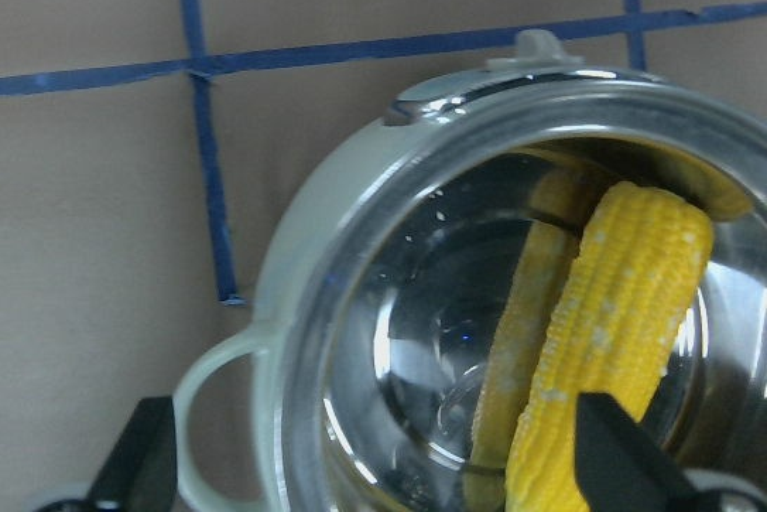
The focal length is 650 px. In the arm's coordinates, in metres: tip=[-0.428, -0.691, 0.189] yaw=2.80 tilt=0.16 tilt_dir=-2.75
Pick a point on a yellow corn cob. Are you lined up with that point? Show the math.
Yellow corn cob: at (643, 258)
Going straight down, the gripper lands at: (334, 342)
Gap right in the picture ~ 0.136 m
Gap up in the picture ~ 0.021 m
Picture right, in the arm's axes = (cos(yaw), sin(yaw)) = (cos(2.80), sin(2.80)) = (-0.942, 0.335)
Picture up, in the arm's axes = (-sin(yaw), cos(yaw)) = (-0.335, -0.942)
Move = gap right * picture right + gap up * picture up = 0.136 * (-0.942, 0.335) + 0.021 * (-0.335, -0.942) = (-0.135, 0.026) m
Goal = tip + move = (-0.428, -0.691) + (-0.135, 0.026) = (-0.563, -0.665) m
Distance to move = sqrt((-0.135)**2 + 0.026**2) = 0.137 m
Lined up (within 0.02 m)? 0.137 >= 0.02, so no
